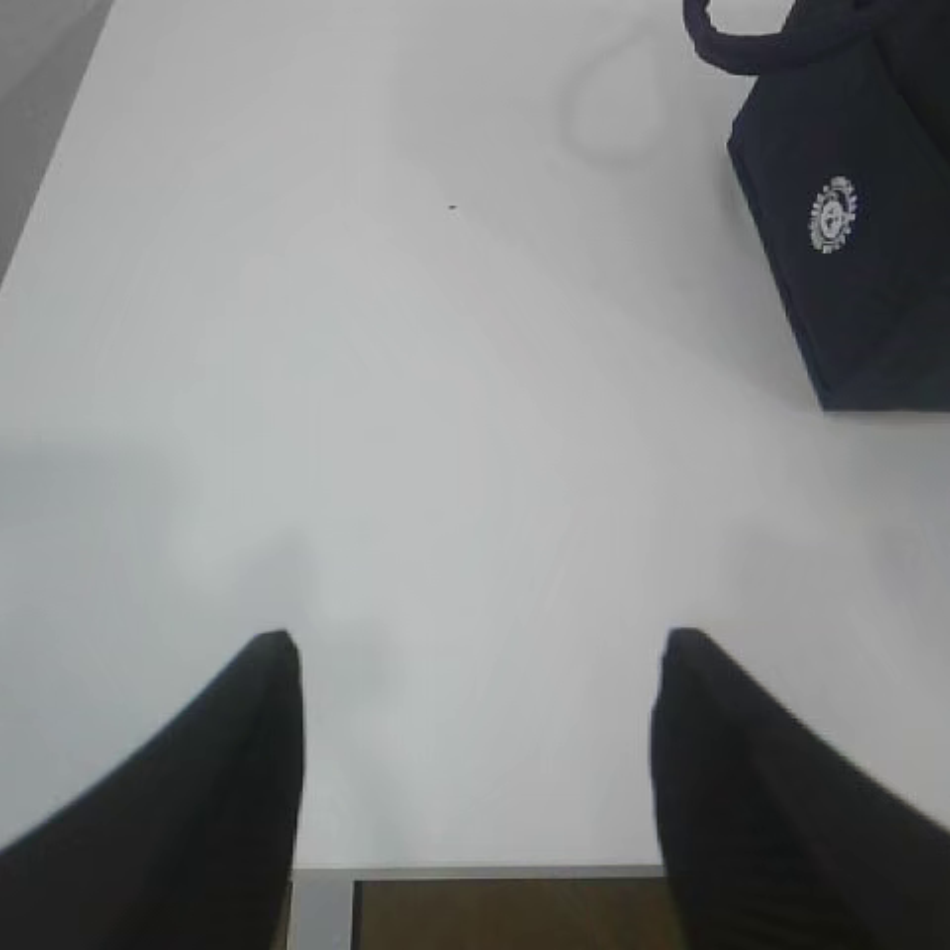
- For a straight-on approach to the bag seen at <915, 220>, what lateral and vertical repositioning does the gripper need first?
- I'd say 15.9 centimetres to the right and 2.6 centimetres up.
- remaining end effector advance to the bag seen at <915, 220>?
- 26.0 centimetres more.
